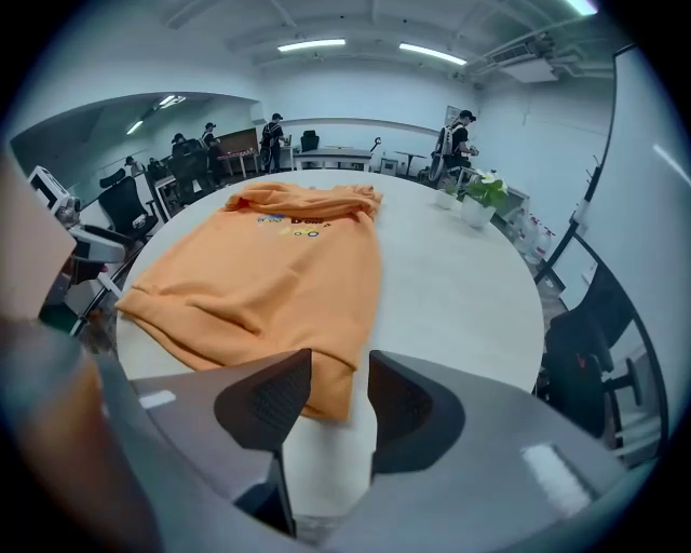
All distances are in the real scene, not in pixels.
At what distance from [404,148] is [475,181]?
4.68 meters

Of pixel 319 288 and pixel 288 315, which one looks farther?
pixel 319 288

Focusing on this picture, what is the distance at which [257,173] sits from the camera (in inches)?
166.02

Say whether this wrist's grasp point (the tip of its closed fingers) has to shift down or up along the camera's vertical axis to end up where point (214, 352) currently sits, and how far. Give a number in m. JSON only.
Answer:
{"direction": "down", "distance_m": 0.021}

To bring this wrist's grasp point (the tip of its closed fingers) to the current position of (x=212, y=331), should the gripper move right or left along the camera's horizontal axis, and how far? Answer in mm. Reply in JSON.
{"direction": "left", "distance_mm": 119}

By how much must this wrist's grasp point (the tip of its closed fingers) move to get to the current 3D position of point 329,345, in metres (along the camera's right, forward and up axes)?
(-0.004, 0.023, -0.009)

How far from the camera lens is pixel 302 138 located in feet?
11.93

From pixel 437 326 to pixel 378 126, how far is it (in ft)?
16.34

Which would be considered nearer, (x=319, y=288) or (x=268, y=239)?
(x=319, y=288)

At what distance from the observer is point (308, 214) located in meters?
0.30

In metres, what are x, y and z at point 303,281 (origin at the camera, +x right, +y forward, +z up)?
(-0.046, 0.189, -0.012)

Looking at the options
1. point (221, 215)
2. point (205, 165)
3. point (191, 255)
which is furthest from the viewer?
point (205, 165)

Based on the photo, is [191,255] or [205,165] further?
[205,165]

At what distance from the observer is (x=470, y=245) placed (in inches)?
11.40

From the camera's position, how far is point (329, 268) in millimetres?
207

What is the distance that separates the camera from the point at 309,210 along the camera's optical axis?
0.30m

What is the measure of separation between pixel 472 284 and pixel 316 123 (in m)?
5.16

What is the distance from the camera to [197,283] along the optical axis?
0.17 meters

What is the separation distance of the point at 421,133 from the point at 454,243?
4905mm

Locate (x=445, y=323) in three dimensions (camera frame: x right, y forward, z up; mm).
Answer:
(116, 163, -59)

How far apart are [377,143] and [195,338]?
180.38 inches

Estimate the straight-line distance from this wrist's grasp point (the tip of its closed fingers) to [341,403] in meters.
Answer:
0.05

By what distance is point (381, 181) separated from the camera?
0.61 m

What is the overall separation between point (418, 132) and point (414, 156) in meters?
0.94

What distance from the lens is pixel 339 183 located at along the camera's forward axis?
55.6 centimetres

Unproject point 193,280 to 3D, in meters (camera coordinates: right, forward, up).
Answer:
(-0.196, 0.171, -0.012)

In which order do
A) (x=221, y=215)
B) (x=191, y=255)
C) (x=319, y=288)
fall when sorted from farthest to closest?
(x=221, y=215) → (x=191, y=255) → (x=319, y=288)
